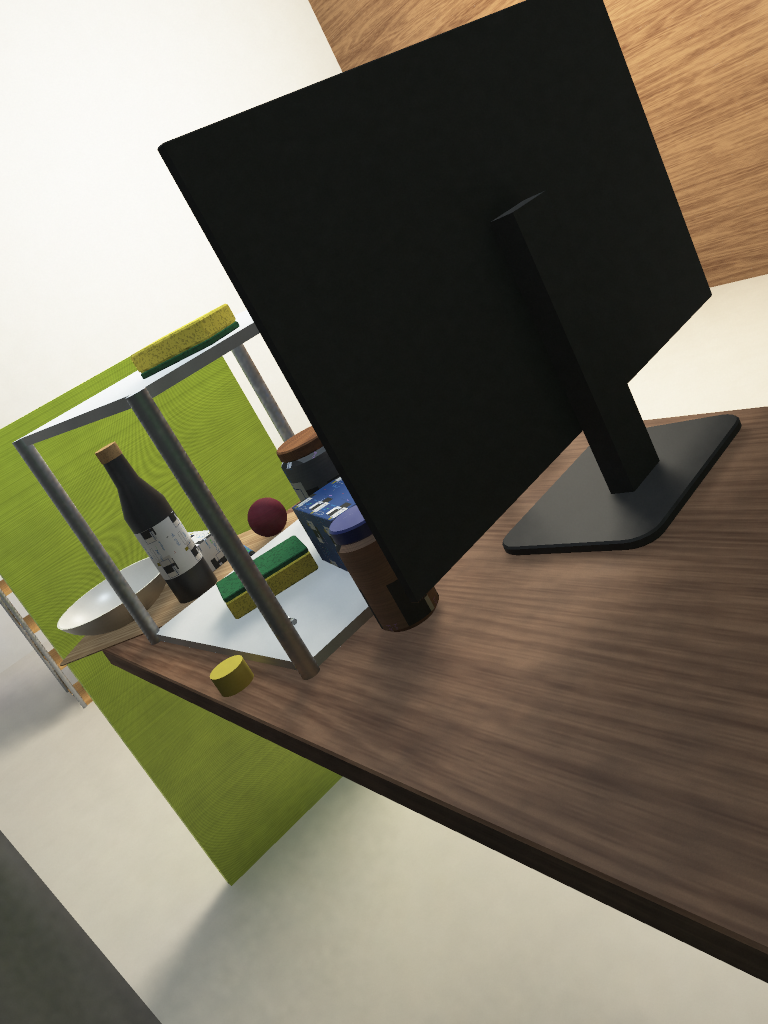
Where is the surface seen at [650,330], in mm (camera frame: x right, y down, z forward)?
(270, -184, 862)

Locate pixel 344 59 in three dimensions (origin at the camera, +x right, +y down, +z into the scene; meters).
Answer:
(-0.206, -2.363, 4.435)

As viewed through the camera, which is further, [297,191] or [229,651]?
[229,651]

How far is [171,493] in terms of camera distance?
1549 mm

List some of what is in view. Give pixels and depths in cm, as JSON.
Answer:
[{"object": "monitor", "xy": [468, 282], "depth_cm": 68.8}, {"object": "bowl", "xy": [109, 599], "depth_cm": 128.7}]

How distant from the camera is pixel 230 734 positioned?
1.613 metres

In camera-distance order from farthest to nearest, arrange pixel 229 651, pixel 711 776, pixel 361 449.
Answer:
1. pixel 229 651
2. pixel 361 449
3. pixel 711 776

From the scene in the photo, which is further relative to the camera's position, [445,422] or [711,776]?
[445,422]

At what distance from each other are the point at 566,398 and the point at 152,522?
59.4cm

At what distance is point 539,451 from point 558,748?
0.283 metres

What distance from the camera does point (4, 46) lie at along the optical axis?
142.90 inches

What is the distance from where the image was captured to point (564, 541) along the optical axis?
754 mm

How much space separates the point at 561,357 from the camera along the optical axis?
741 millimetres

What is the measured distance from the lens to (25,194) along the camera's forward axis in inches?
145.16

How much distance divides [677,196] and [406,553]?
336.7 cm

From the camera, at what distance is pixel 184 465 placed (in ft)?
2.323

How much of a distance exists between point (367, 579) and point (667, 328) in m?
0.420

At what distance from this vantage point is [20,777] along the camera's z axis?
256.5cm
